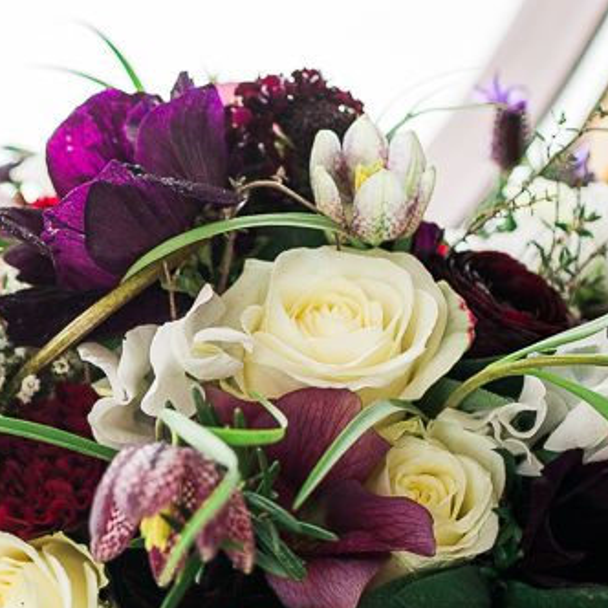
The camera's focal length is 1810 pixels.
Operator: Give me the range from the camera to the deep purple anemone.
A. 81.5 inches B. 18.4 inches C. 38.7 inches D. 171.6 inches
Robot: B
Operator: depth of the surface at (434, 414)
A. 19.4 inches B. 12.6 inches C. 30.1 inches D. 46.5 inches
Robot: A
Operator: Distance of the surface at (588, 260) from the lens?
A. 10.3 inches B. 22.1 inches
Robot: B
Operator: In three-dimensional space, how far apart are the deep purple anemone at pixel (112, 202) and the surface at (394, 152)?
A. 1.3 inches B. 1.9 inches C. 2.9 inches D. 4.4 inches
Robot: C
